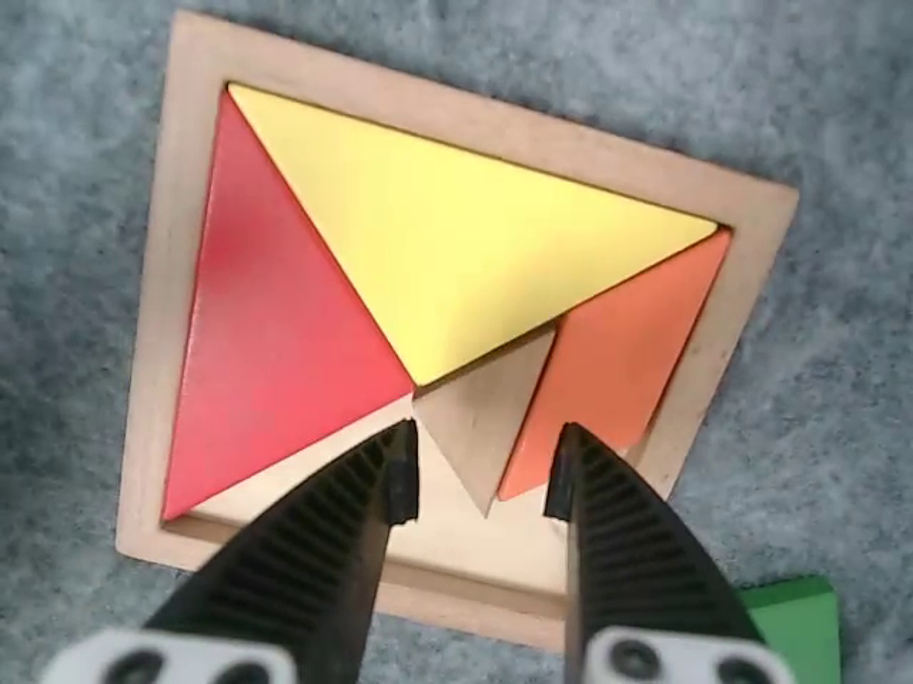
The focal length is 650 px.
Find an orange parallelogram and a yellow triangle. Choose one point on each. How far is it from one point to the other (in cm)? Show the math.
Orange parallelogram: at (612, 372), depth ~ 13.9 cm
Yellow triangle: at (458, 251), depth ~ 13.1 cm
Offset across the image ~ 4.2 cm
Depth offset = 13.9 - 13.1 = 0.8 cm
Total distance = sqrt(offset across the image**2 + depth offset**2) = sqrt(4.2**2 + 0.8**2) = 4.3 cm
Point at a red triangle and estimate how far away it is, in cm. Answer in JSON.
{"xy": [271, 328], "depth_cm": 13.7}
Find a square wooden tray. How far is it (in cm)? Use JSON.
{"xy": [472, 121], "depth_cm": 12.3}
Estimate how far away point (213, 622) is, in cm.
7.8
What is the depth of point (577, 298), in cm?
13.4
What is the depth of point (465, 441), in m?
0.15
